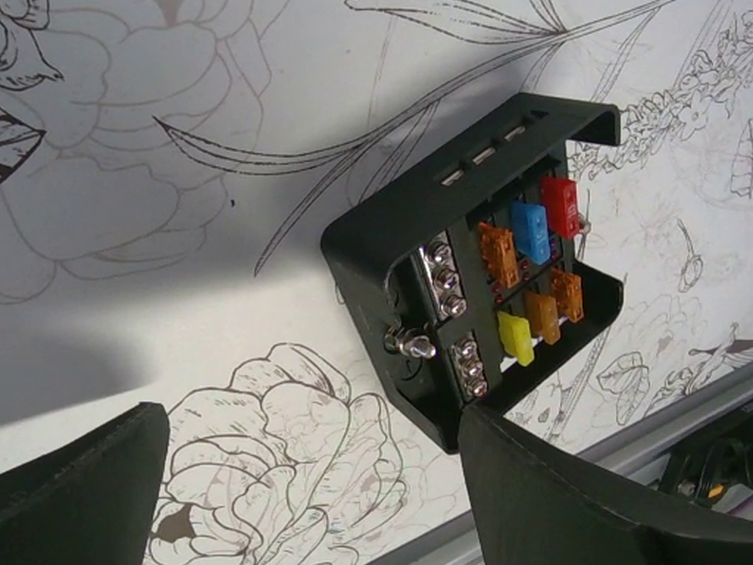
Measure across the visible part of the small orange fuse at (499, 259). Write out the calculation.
Real size: about 1.9 cm
Edge pixels: (495, 226), (503, 286)
Size in pixels = sqrt((503 - 495)^2 + (286 - 226)^2) = 61 px
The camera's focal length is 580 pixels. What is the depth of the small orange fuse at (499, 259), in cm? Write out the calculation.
Distance from the camera = focal length * real size / size in pixels = 580 * 1.9 / 61 = 18.1 cm
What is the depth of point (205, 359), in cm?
16.8
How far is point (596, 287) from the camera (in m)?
0.206
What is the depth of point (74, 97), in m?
0.121
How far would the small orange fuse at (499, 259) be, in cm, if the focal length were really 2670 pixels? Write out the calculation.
Distance from the camera = focal length * real size / size in pixels = 2670 * 1.9 / 61 = 83.2 cm
